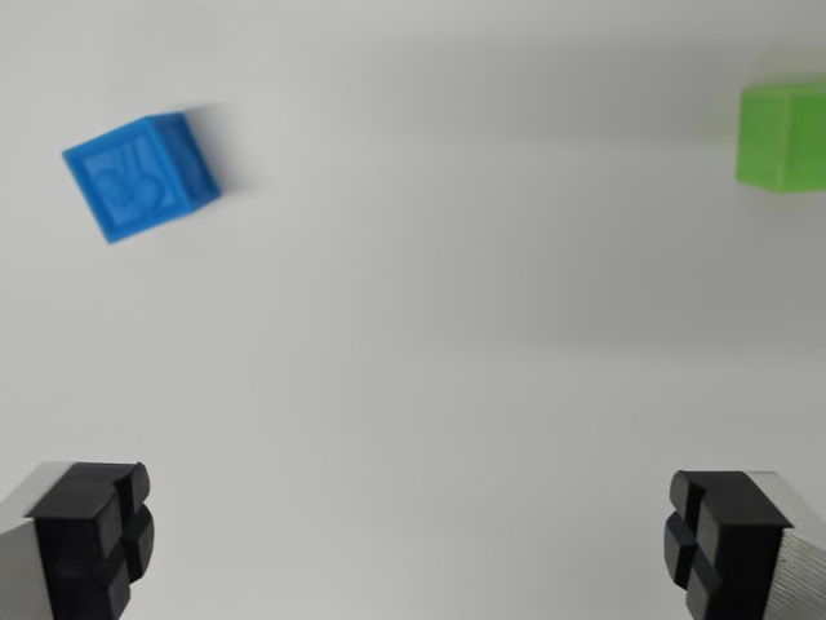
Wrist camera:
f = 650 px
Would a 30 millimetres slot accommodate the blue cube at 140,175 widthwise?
No
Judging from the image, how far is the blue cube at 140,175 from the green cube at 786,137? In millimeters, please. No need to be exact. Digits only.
345
